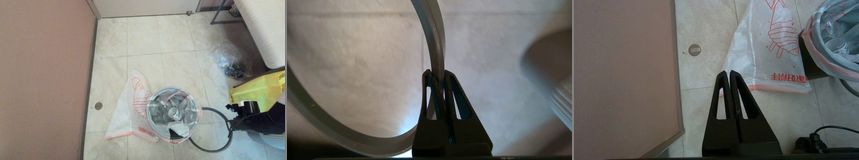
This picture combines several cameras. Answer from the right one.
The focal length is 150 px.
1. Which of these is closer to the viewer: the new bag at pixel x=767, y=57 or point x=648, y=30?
Point x=648, y=30 is nearer the lens.
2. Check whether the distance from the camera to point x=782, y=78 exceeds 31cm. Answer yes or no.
yes
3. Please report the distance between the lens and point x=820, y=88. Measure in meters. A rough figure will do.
0.65m, roughly.
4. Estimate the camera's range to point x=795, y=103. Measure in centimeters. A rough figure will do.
It's about 64cm away.
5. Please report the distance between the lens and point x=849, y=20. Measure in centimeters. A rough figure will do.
It's roughly 50cm from the lens.
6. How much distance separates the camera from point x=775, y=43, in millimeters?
It's 517mm away.
